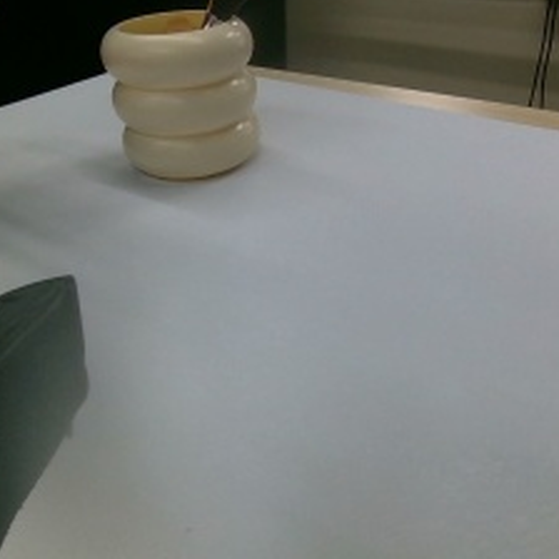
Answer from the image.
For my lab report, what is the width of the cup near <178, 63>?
9.7 centimetres

